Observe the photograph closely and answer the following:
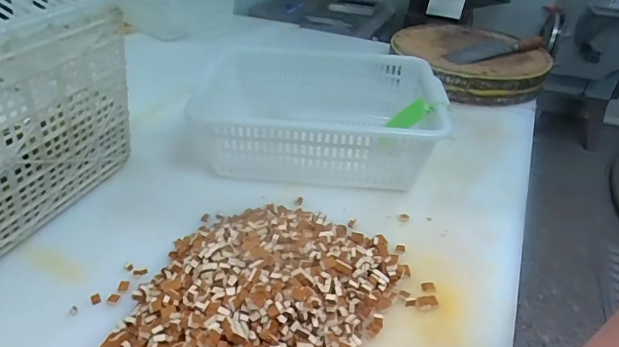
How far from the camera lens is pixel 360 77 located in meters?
0.891

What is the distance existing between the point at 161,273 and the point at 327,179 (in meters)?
0.315

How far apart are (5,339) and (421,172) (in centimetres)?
64.9

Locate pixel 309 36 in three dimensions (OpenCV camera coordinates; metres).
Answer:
(0.001, -0.385, 1.204)

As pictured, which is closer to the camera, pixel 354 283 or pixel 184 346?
pixel 184 346

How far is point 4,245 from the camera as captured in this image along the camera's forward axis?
592mm

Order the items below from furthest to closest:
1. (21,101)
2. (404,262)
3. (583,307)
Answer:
(583,307) → (404,262) → (21,101)

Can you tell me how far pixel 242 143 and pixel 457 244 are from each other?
1.237ft

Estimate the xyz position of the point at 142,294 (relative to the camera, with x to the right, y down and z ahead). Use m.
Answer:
(-0.216, 0.156, 0.555)

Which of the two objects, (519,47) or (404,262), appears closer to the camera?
(404,262)

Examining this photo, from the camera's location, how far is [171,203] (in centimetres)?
72.0

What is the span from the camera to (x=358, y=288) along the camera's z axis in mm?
561

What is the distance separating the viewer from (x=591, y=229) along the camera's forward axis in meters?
1.693

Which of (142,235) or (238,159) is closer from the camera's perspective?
(142,235)

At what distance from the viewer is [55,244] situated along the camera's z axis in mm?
635

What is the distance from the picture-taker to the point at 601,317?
145.9 centimetres

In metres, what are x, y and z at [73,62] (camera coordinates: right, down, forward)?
(-0.320, -0.151, 0.582)

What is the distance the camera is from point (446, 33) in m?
1.045

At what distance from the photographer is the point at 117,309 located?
0.543 meters

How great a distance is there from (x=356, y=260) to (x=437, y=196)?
0.237 m

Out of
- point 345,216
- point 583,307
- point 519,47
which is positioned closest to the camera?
point 345,216

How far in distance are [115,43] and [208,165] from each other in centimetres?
25.1

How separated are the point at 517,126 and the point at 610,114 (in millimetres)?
1236
